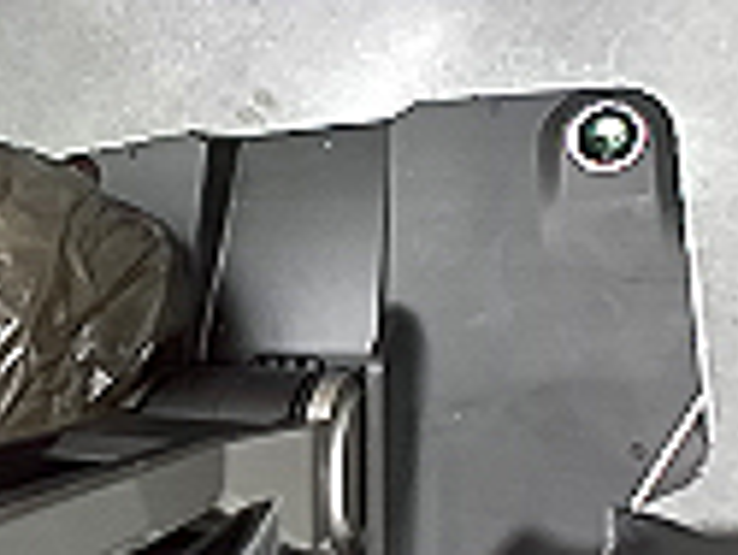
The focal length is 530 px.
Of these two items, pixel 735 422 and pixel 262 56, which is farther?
pixel 262 56

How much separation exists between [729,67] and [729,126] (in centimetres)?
7.3

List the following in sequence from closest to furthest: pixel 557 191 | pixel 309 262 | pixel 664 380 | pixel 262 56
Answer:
pixel 664 380
pixel 557 191
pixel 309 262
pixel 262 56

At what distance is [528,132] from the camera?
41.6 cm

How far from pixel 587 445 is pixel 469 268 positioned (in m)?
0.15

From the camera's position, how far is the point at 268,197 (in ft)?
1.59

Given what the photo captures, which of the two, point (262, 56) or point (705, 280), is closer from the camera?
point (705, 280)

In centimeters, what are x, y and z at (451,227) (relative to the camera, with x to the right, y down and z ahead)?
(6.5, -3.9, 41.7)

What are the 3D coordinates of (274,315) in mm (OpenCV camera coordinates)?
(-81, 33, 459)

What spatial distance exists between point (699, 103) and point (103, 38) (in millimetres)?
942

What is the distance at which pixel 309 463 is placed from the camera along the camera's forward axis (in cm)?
32.4

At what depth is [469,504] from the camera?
366 millimetres

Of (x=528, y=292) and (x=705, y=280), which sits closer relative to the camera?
(x=528, y=292)

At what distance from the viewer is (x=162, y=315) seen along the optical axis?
436 millimetres

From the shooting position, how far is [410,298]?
0.41m

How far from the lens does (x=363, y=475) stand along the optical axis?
14.31 inches

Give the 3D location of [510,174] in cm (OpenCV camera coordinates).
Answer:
(11.0, -8.1, 41.3)

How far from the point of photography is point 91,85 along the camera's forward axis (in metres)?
0.94

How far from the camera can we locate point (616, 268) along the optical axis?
0.38m

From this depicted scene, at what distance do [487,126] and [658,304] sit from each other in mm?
185

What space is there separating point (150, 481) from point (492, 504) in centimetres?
23.4

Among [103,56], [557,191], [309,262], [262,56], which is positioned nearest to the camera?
[557,191]

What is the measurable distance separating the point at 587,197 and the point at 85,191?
365mm
